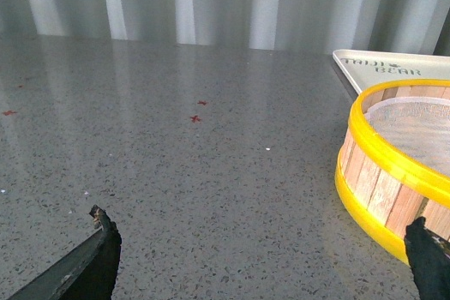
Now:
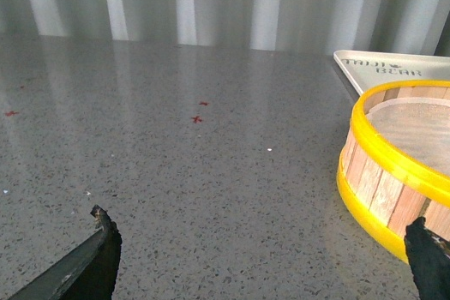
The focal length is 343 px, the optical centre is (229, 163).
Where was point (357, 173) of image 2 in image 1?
[355, 172]
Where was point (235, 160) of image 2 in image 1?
[233, 160]
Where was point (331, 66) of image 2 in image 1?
[330, 65]
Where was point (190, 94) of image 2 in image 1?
[189, 94]
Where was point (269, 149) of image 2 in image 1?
[267, 148]
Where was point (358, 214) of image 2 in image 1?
[356, 214]
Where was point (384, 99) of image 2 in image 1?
[382, 99]
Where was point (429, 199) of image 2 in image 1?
[426, 198]
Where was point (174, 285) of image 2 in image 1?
[171, 284]
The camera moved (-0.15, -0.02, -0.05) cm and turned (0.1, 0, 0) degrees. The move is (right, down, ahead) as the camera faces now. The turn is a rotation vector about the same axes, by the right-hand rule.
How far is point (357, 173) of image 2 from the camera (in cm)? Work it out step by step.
In image 1: (355, 172)
Lens distortion: small
Without the rotation = (355, 172) rotated by (-0.1, 0, 0) degrees = (355, 173)
Shift in x = 355 - 357 = -2 px, too small to triangulate
Depth: about 26.3 cm
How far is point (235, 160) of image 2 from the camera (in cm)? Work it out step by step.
In image 1: (233, 160)
Lens distortion: small
Without the rotation = (233, 160) rotated by (-0.1, 0, 0) degrees = (233, 161)
Shift in x = 233 - 235 = -2 px, too small to triangulate
Depth: about 33.4 cm
